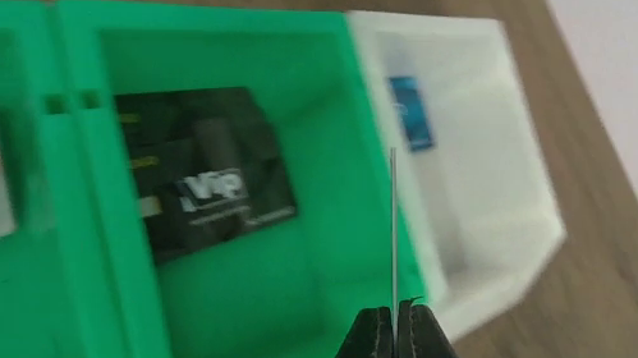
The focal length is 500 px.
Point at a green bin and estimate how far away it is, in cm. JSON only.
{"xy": [262, 335], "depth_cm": 24.9}
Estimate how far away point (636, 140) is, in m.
0.53
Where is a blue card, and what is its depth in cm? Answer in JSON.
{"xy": [411, 111], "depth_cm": 35.1}
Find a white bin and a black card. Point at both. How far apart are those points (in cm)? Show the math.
White bin: pixel (515, 226), depth ≈ 32.1 cm
Black card: pixel (202, 169), depth ≈ 24.4 cm
Offset in the image plane ≈ 17.6 cm
Depth offset = 32.1 - 24.4 = 7.7 cm
Straight-line distance = √(offset in the image plane² + depth offset²) = √(17.6² + 7.7²) = 19.2 cm
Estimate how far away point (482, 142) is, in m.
0.33
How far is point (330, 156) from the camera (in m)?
0.25
